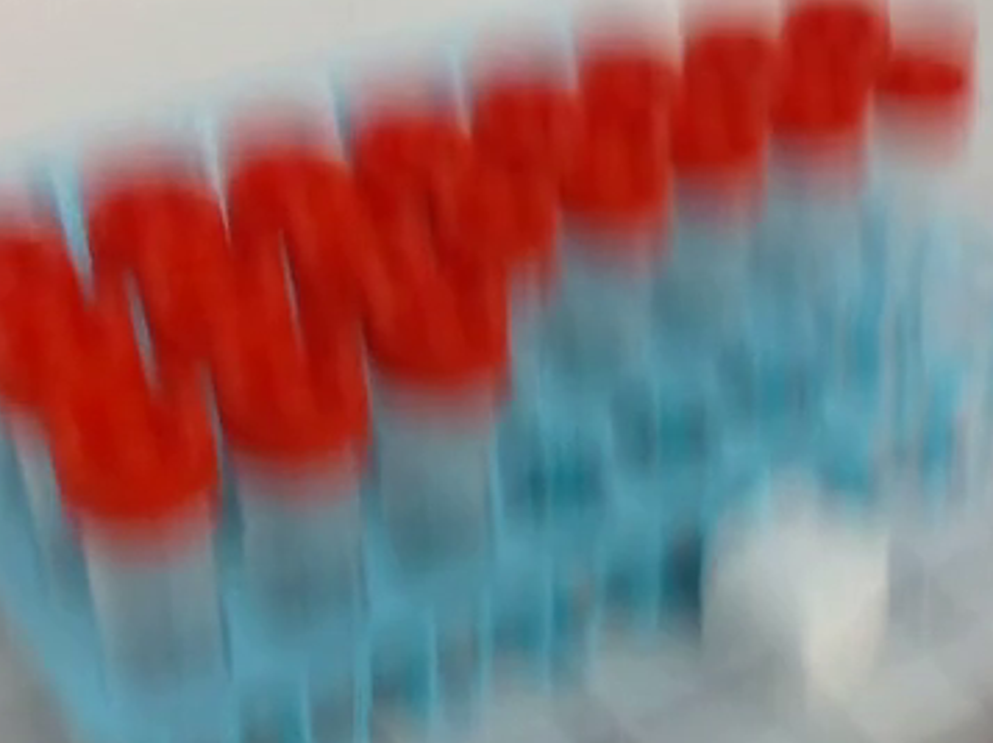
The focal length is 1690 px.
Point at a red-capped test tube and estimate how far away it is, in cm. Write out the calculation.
Position in the image: (134, 454)
Edge pixels: (80, 540), (215, 519)
Span in the image = √((215 − 80)² + (540 − 519)²) = 137 px
Real span ≈ 2.6 cm
Distance from the camera = focal length × real span ÷ span in the image = 1690 × 2.6 ÷ 137 = 32.1 cm
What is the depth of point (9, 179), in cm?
55.9
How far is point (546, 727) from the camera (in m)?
0.423
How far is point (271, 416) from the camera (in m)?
0.329
